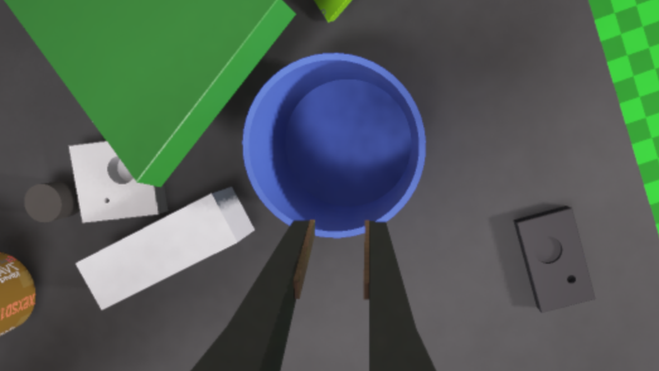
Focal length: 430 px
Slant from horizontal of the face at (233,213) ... 90 degrees
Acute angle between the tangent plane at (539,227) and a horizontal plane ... 0 degrees
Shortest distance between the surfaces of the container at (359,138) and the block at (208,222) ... 1.8 in
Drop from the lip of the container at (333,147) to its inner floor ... 3.1 in
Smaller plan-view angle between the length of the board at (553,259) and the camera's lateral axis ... 73 degrees
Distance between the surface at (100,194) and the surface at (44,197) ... 1.5 in
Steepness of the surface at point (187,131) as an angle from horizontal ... 65 degrees
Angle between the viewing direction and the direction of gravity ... 11 degrees
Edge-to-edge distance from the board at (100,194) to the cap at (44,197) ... 0.3 in
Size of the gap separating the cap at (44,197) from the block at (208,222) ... 1.5 in
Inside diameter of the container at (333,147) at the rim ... 3.8 in
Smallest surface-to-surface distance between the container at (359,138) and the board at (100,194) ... 3.8 in
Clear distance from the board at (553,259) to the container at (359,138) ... 3.4 in
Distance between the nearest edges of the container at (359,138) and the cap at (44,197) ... 6.5 in
